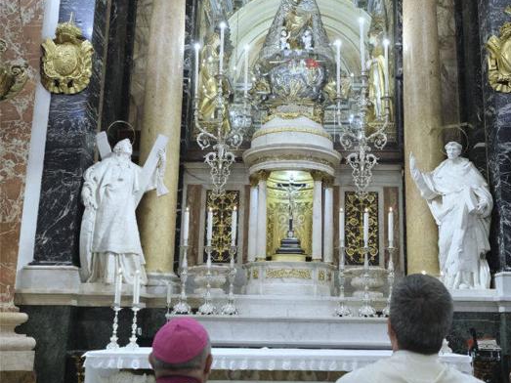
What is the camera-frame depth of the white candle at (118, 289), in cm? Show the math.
Edge pixels: (119, 268), (117, 309)
Real size parallel to the image plane ≈ 33.8 cm
Size in pixels = √((119 - 117)² + (309 - 268)²) = 41 px
Focal length ≈ 660 px
Depth = focal length × real size / size in pixels = 660 × 33.8 / 41 = 544.1 cm
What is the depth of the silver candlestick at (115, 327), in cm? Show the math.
Edge pixels: (119, 306), (112, 350)
Real size parallel to the image plane ≈ 36.2 cm
Size in pixels = √((119 - 112)² + (350 - 306)²) = 45 px
Depth = focal length × real size / size in pixels = 660 × 36.2 / 45 = 530.9 cm
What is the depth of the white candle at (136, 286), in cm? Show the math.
Edge pixels: (136, 271), (136, 305)
Real size parallel to the image plane ≈ 29.0 cm
Size in pixels = 305 - 271 = 34 px
Depth = focal length × real size / size in pixels = 660 × 29.0 / 34 = 562.9 cm
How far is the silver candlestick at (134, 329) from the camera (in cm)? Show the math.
Edge pixels: (138, 305), (132, 349)
Real size parallel to the image plane ≈ 36.7 cm
Size in pixels = √((138 - 132)² + (349 - 305)²) = 44 px
Depth = focal length × real size / size in pixels = 660 × 36.7 / 44 = 550.5 cm
